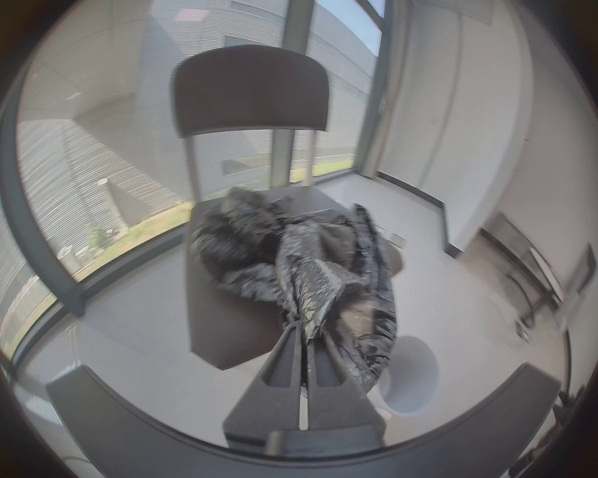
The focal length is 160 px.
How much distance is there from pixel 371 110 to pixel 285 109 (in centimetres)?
207.9

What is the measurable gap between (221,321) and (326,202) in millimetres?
368

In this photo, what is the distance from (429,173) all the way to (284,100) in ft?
7.882

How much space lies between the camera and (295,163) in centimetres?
130.1

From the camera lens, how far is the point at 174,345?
0.426 m

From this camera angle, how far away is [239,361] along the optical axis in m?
0.145

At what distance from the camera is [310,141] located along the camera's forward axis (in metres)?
0.445

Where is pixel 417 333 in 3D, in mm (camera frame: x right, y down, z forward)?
(555, 436, 579)

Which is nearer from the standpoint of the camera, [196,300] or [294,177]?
[196,300]

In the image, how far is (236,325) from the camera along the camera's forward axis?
163 mm

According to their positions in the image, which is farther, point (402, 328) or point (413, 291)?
point (413, 291)

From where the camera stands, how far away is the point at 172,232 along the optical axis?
746mm

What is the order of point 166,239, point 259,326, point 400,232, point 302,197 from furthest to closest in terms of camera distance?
1. point 400,232
2. point 166,239
3. point 302,197
4. point 259,326

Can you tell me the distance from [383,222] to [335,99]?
1239 millimetres

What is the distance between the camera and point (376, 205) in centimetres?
145.5

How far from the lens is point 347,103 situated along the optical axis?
4.386ft

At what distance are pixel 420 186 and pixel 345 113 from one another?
1.467 m

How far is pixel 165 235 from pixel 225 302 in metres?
0.845

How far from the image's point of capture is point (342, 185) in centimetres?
168.1

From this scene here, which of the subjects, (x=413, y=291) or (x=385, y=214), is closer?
(x=413, y=291)

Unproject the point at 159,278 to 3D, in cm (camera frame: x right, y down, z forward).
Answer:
(-65.5, 17.9, 60.0)

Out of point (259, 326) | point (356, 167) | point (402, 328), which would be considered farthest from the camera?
point (356, 167)

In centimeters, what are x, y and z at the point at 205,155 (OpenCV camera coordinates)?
(-50.8, -45.7, 73.3)
